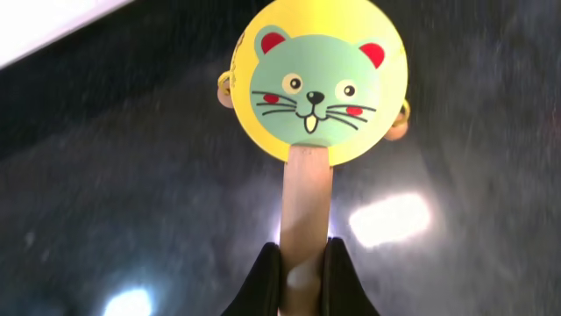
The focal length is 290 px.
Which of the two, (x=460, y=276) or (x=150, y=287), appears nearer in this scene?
(x=460, y=276)

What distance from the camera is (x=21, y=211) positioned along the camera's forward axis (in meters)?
0.280

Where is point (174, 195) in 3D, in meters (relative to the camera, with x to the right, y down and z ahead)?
(-0.096, 0.032, 0.263)

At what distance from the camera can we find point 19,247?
0.284m

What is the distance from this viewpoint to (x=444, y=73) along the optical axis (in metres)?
0.233

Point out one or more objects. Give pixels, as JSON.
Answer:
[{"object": "rattle", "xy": [312, 79]}]

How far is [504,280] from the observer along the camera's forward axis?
0.781 feet

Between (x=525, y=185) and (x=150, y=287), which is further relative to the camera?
(x=150, y=287)

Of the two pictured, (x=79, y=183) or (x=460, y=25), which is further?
(x=79, y=183)

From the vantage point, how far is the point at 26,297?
0.287 meters

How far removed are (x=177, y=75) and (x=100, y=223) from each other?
0.158 metres

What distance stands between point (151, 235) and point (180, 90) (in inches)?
5.38

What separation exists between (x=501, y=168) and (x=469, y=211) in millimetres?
44

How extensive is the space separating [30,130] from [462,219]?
1.313ft

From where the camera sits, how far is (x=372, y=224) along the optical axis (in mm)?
246

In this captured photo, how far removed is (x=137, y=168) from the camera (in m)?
0.264

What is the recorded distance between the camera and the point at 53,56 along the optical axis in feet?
0.862

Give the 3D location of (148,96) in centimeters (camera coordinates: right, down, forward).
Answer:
(-11.8, -5.8, 25.8)
